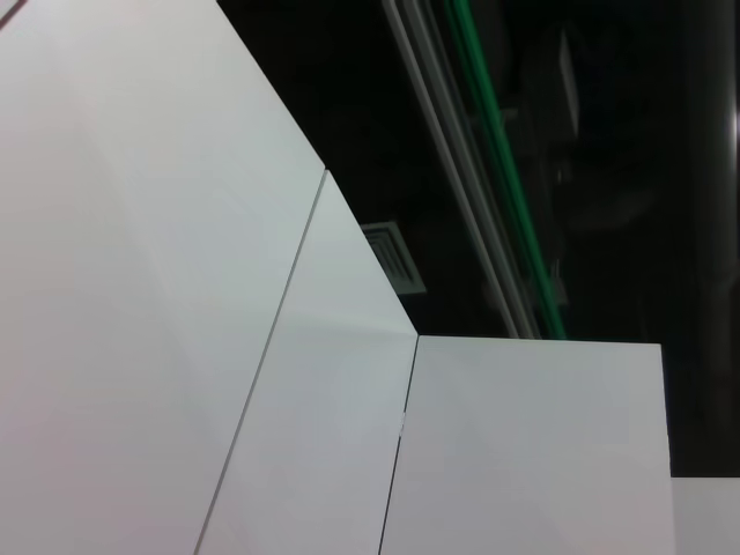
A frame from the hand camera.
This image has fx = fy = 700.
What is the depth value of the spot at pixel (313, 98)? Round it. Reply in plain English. The spot at pixel (313, 98) lies at roughly 3.0 m from the camera.
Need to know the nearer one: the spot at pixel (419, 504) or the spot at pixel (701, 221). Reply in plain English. The spot at pixel (419, 504) and the spot at pixel (701, 221) differ in depth, and the closer of them is the spot at pixel (419, 504).
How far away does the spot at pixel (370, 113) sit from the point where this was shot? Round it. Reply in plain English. The camera is separated from the spot at pixel (370, 113) by 3.0 m.
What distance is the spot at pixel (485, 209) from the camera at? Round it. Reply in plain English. In camera coordinates, the spot at pixel (485, 209) has a depth of 3.2 m.
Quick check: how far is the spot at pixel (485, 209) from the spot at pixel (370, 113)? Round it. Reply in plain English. The distance from the spot at pixel (485, 209) to the spot at pixel (370, 113) is 0.7 m.
